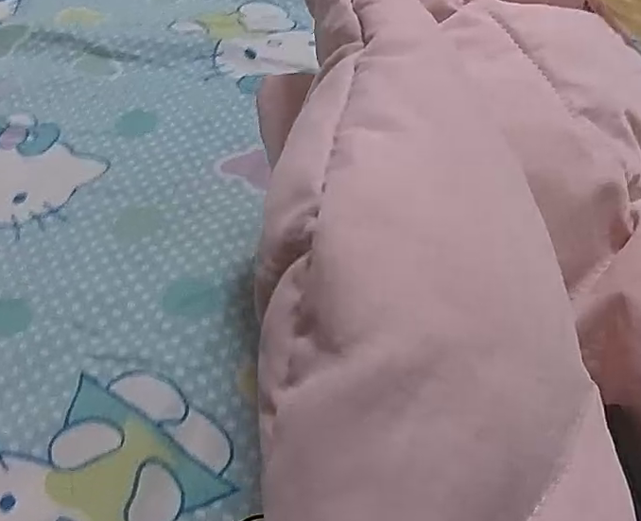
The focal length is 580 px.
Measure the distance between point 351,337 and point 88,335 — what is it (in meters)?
0.163

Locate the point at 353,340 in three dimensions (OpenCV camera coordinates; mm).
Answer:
(4, 11, 77)

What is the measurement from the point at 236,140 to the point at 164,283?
3.58 inches

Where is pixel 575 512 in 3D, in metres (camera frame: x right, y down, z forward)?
(0.035, 0.037, 0.073)

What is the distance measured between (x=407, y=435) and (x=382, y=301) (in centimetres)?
1.8

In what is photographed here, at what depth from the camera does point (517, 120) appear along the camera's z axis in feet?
0.415

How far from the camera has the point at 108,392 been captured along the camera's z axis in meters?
0.195

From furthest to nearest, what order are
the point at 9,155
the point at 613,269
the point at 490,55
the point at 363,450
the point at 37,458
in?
the point at 9,155 → the point at 37,458 → the point at 490,55 → the point at 613,269 → the point at 363,450

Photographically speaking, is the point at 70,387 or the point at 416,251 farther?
the point at 70,387

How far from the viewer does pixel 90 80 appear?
304mm

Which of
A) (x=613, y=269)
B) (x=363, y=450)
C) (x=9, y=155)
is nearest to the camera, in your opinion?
(x=363, y=450)

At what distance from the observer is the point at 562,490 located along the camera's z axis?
75 millimetres

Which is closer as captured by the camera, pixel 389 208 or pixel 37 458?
pixel 389 208

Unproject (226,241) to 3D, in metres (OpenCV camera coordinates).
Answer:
(-0.040, -0.008, 0.243)

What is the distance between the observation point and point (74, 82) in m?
0.302

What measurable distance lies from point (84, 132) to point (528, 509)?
0.275 metres

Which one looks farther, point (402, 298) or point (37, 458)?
point (37, 458)

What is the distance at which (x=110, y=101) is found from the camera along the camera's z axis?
296 millimetres

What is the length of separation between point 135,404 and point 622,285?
0.523 feet

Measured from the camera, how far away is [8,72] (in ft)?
0.986

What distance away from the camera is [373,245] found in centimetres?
8.2

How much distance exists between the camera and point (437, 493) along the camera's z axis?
68 mm

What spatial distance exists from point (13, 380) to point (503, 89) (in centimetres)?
19.1
